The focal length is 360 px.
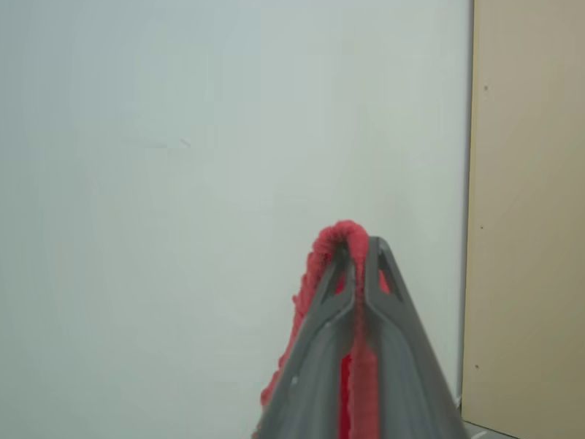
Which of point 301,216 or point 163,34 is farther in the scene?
point 301,216

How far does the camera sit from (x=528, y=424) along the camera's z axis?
922 mm

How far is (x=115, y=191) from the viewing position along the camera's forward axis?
0.50 meters

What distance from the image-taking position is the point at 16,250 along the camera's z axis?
431 millimetres

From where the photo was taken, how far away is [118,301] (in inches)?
19.49

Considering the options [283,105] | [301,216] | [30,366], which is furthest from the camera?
[301,216]

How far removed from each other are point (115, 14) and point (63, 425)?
0.48m

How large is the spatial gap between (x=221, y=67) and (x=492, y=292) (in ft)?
2.71

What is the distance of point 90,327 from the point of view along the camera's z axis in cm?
47.2

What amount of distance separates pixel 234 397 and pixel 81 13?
0.56 m

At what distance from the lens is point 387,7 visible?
2.378ft

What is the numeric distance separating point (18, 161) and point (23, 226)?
0.235 feet

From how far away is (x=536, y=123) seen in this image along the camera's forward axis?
778mm

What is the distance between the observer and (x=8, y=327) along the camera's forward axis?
0.42 meters

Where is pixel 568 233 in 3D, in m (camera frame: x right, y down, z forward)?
(0.648, 0.030, 0.721)

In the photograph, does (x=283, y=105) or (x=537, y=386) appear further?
(x=537, y=386)

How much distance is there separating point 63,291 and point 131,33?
1.026 feet

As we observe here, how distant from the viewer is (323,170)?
610 millimetres

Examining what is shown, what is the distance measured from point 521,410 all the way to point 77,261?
1.19 metres

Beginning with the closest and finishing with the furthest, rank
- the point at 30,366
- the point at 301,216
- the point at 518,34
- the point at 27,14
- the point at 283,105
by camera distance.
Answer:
the point at 27,14
the point at 30,366
the point at 283,105
the point at 301,216
the point at 518,34

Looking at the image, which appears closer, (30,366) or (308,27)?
(30,366)

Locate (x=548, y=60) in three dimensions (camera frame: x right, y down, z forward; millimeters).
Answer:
(609, -388, 756)

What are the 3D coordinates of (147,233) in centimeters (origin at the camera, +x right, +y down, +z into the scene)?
(-19.6, 2.0, 52.5)
